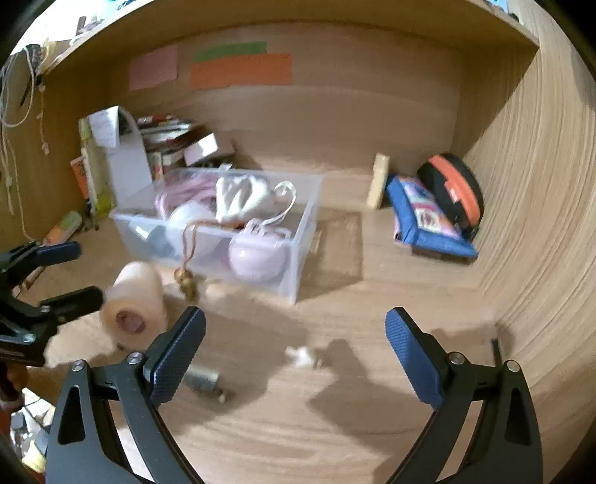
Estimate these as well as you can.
Input: Judging from the image, how far is the small crumpled scrap seen at (304,356) from the surface at (267,200)?
Output: Approximately 17.7 centimetres.
Input: How far is the small crumpled scrap seen at (304,356) from where the picture was taken?
Output: Approximately 16.8 centimetres.
Input: What depth does the camera see the metal cylinder seen at (201,380) at?
Output: Approximately 12.9 centimetres.
Input: Given the surface at (297,328) and the surface at (456,201), return the one closer to the camera.
Output: The surface at (297,328).
Input: So how far away from us is the surface at (267,200) in this picture?
Output: Approximately 26.6 centimetres.
